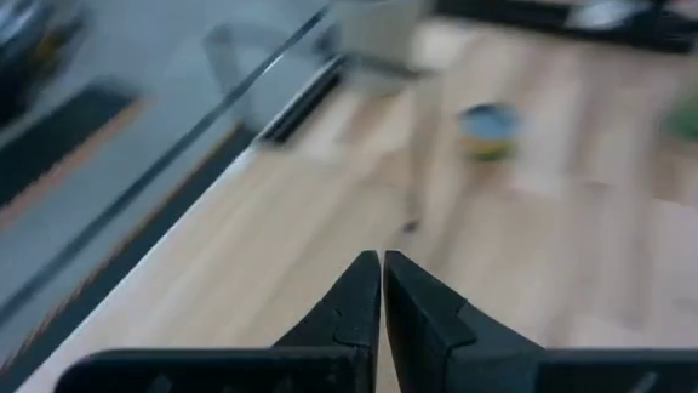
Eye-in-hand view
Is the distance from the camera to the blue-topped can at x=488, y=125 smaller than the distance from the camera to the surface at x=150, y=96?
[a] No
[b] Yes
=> b
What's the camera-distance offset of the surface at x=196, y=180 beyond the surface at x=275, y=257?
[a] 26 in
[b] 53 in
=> b
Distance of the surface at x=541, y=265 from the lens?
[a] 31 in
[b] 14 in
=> b
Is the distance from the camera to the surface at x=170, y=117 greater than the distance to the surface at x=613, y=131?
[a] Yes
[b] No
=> a
